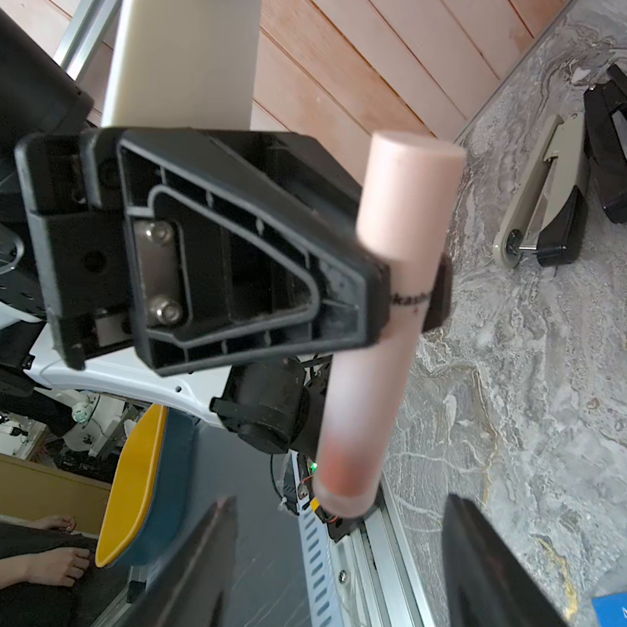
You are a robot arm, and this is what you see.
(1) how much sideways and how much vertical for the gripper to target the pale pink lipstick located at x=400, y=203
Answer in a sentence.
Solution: Slide 10 mm to the right and 66 mm up.
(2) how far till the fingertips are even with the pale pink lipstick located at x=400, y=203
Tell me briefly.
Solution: Roughly 13 mm.
